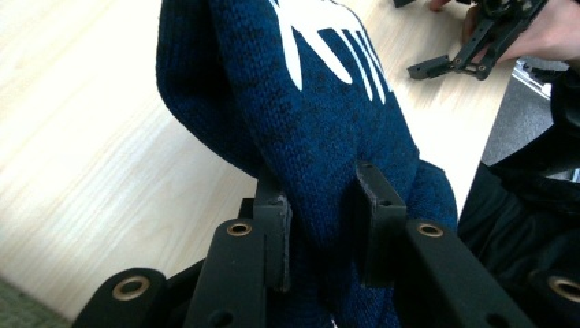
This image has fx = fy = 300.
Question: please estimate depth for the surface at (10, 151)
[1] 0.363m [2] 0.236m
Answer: [2] 0.236m

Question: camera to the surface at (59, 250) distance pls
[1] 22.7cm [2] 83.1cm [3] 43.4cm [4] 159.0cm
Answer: [1] 22.7cm

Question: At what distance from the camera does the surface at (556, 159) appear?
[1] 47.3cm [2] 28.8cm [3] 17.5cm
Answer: [1] 47.3cm

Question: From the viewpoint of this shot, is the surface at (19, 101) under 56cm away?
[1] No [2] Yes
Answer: [2] Yes

